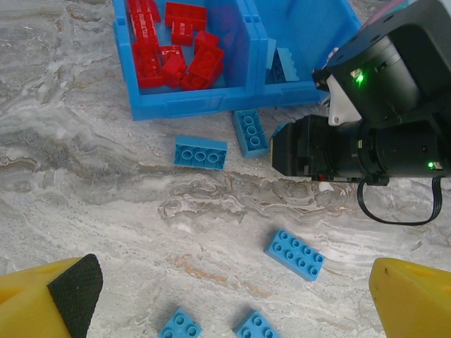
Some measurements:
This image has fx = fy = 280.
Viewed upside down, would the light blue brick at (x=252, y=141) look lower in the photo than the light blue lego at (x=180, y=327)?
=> yes
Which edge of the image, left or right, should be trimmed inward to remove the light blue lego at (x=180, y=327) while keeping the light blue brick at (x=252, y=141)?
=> left
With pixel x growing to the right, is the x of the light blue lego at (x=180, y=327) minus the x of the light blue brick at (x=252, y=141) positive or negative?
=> negative
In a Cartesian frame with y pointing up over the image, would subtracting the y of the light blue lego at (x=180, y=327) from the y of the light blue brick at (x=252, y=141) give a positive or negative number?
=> positive
